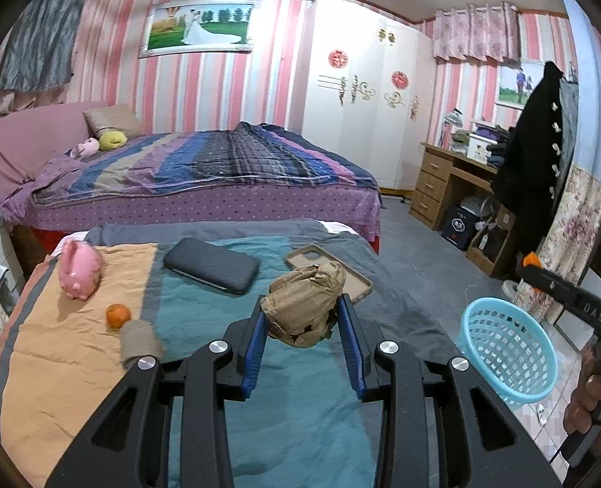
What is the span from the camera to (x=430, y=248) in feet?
5.388

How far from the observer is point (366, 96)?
2070 millimetres

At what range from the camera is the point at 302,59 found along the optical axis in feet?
6.660

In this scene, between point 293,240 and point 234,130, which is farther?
point 234,130

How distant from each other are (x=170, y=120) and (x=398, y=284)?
2854mm

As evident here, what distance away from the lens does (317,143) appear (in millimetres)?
2229

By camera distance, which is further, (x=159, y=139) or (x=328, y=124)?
(x=328, y=124)

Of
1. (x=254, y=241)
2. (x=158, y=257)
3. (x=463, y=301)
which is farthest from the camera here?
(x=463, y=301)

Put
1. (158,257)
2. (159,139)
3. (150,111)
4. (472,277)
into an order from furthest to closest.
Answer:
(150,111) → (159,139) → (472,277) → (158,257)

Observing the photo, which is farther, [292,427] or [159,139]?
[159,139]

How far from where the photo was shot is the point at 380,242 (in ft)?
5.355

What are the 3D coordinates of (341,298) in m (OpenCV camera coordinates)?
(0.020, 0.026, 0.114)

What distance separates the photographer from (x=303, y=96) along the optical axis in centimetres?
208.4

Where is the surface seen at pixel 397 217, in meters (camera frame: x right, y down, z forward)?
(0.905, -0.250, 2.125)

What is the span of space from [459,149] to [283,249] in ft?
7.626

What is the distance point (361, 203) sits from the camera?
103.7 centimetres

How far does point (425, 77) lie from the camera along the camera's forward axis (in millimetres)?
2064

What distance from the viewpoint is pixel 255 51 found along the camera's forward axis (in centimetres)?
204.2

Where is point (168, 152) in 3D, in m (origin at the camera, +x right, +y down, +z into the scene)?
(-0.702, -0.484, 1.083)

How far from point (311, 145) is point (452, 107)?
1.860 metres

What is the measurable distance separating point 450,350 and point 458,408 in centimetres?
29.5

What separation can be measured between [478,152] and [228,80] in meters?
2.640

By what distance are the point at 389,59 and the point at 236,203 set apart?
237.3cm
